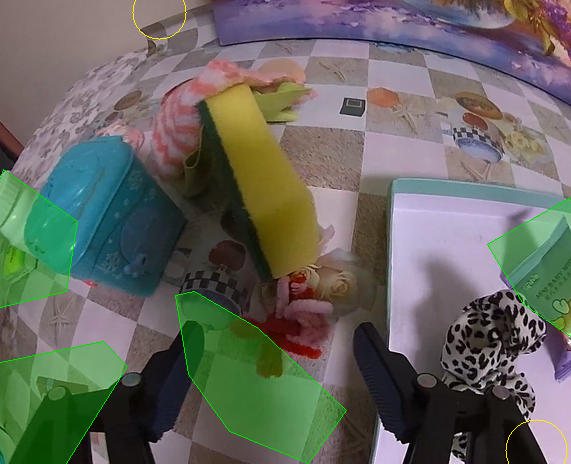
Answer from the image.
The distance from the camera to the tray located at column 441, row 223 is 15.7 cm.
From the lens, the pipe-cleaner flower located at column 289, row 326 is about 13.2 cm away.
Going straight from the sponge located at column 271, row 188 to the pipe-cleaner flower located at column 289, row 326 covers 7.0 cm.
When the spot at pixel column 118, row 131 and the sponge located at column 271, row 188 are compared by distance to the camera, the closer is the sponge located at column 271, row 188.
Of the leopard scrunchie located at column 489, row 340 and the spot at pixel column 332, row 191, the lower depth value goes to the leopard scrunchie located at column 489, row 340.
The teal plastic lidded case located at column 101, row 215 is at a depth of 11.3 cm.
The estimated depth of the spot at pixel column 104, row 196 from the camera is 11.3 cm.
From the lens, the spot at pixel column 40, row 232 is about 10.8 cm away.
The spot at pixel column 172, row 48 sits 36.8 cm from the camera.
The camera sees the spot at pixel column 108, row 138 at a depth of 13.2 cm.
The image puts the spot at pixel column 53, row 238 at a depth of 10.4 cm.
